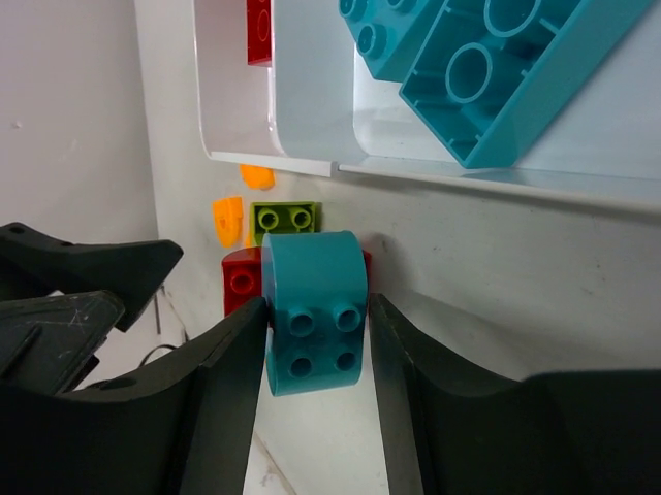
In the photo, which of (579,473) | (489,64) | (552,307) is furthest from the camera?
(552,307)

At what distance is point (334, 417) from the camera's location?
22.8 cm

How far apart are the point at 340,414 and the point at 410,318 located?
0.299 ft

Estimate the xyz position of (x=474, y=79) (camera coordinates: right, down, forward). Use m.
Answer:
(0.034, -0.040, 0.096)

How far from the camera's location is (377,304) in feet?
0.420

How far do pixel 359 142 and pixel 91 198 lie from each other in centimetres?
62.6

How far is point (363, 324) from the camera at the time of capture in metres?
0.139

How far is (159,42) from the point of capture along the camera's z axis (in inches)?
18.43

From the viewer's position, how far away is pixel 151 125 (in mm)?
571

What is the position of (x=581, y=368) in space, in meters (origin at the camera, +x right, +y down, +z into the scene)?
(0.065, 0.031, 0.106)

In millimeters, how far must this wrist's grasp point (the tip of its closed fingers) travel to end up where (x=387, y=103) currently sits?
77

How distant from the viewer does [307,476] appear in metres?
0.273

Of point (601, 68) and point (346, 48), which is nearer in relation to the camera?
point (601, 68)

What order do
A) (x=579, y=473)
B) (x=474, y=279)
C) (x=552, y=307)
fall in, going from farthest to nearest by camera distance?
1. (x=474, y=279)
2. (x=552, y=307)
3. (x=579, y=473)

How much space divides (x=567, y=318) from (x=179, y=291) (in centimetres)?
53.4

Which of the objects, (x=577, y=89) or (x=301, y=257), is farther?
(x=301, y=257)

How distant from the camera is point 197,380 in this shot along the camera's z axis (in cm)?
7.5

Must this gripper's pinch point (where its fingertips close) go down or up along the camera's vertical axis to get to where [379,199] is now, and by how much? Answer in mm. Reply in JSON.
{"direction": "up", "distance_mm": 40}

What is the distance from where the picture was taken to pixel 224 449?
82mm

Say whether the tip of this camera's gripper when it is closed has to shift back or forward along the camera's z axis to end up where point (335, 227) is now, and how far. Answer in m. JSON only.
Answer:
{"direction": "forward", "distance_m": 0.050}

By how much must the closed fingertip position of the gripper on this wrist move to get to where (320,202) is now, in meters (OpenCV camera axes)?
(-0.001, -0.043, 0.059)

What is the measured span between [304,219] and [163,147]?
1.324ft

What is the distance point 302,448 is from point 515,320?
204mm

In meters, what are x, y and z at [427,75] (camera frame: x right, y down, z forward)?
(0.025, -0.045, 0.105)

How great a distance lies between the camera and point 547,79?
0.083 m

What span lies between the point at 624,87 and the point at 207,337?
0.111 meters
